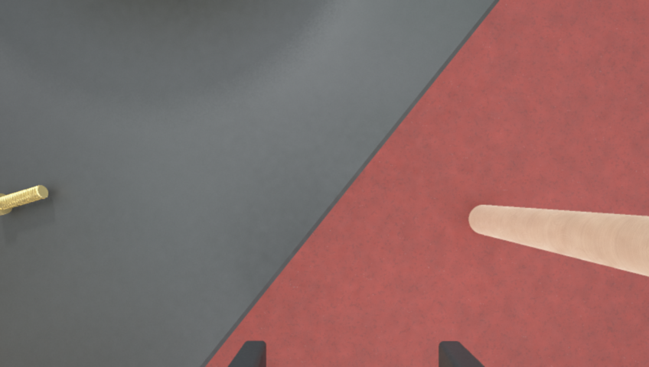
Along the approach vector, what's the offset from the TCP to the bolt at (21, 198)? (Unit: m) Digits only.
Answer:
0.023
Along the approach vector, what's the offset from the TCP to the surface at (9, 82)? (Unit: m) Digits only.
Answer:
0.032
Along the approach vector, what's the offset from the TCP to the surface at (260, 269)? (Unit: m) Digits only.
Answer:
0.029
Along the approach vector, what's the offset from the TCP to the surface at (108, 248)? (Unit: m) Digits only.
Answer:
0.029
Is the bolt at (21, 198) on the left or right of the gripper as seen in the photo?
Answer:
left
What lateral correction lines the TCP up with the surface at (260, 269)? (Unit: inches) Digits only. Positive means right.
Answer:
-1.5
